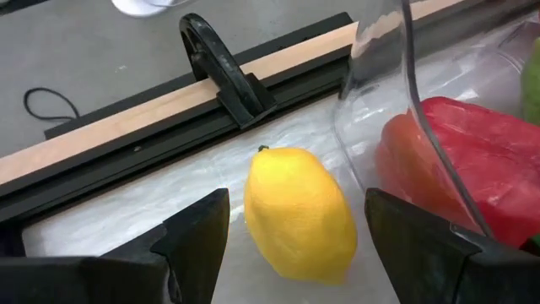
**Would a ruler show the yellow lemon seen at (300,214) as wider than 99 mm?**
no

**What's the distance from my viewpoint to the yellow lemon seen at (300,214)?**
approximately 109 mm

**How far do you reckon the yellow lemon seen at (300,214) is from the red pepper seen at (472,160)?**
approximately 73 mm

